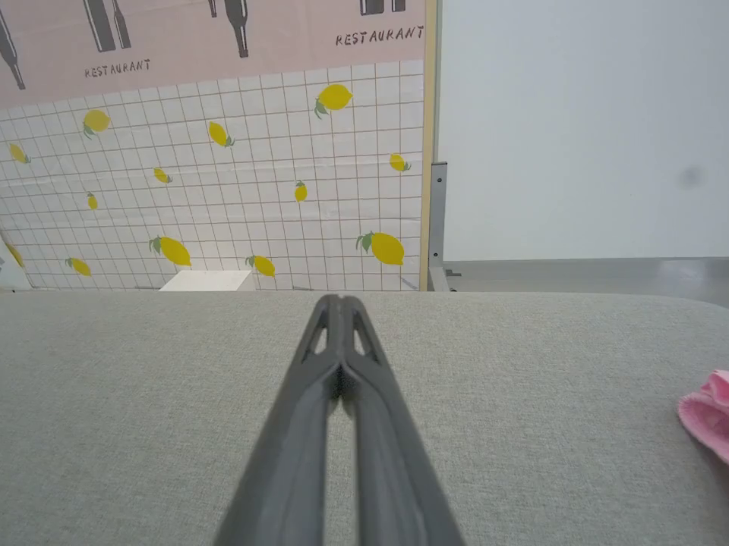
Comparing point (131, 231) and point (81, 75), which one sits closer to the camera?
point (81, 75)

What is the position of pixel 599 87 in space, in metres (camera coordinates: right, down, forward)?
(0.534, -0.423, 0.892)

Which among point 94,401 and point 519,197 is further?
point 519,197

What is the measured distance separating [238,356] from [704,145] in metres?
1.154

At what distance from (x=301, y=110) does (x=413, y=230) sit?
14.58 inches

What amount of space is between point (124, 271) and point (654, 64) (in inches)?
56.23

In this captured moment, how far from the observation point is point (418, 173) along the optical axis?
0.846 meters

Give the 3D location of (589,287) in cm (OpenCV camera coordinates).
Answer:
(64.0, 4.0, 113.0)

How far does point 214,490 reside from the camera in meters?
0.228

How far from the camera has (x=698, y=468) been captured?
0.240 metres

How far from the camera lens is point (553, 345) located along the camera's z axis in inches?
13.82

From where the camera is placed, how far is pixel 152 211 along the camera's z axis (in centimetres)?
94.5

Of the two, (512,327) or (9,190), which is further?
(9,190)

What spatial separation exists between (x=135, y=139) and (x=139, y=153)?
0.107 ft

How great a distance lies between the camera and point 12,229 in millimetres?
1007

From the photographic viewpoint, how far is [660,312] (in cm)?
40.5

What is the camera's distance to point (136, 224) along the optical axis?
0.967 metres

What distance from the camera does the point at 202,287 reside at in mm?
934

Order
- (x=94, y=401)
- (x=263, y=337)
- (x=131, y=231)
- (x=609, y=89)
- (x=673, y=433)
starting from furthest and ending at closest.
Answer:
(x=131, y=231) → (x=609, y=89) → (x=263, y=337) → (x=94, y=401) → (x=673, y=433)

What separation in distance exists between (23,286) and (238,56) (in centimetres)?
104.5

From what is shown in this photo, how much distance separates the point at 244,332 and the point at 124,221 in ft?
2.676

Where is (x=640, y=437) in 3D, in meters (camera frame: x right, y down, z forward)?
(0.182, 0.108, 0.261)

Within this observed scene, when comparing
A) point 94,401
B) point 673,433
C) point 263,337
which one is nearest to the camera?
point 673,433
